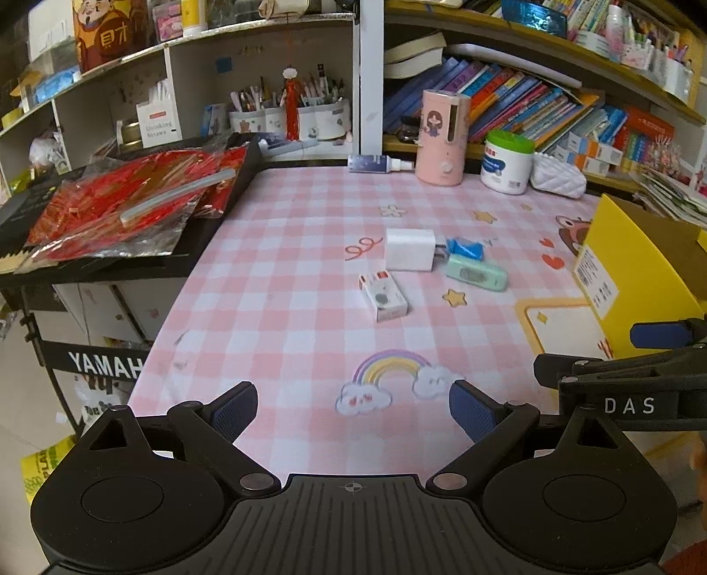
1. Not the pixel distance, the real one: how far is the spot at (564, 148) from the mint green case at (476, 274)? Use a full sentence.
Going straight from the spot at (564, 148) to the mint green case at (476, 274) covers 537 mm.
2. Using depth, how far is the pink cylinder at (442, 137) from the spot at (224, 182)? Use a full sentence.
As the crow flies, the pink cylinder at (442, 137) to the spot at (224, 182) is 347 mm.
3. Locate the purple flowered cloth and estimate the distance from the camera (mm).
I don't see the purple flowered cloth anywhere in the frame.
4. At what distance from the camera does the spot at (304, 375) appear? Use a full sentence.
The distance from the camera to the spot at (304, 375) is 260 mm.
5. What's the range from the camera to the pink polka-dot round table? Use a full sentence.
This photo doesn't show any pink polka-dot round table.
